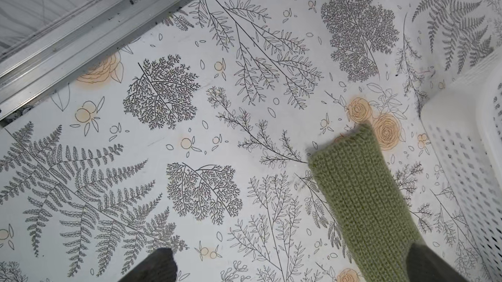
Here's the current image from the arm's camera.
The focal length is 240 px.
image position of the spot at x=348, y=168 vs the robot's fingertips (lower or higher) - higher
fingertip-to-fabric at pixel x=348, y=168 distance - 17 centimeters
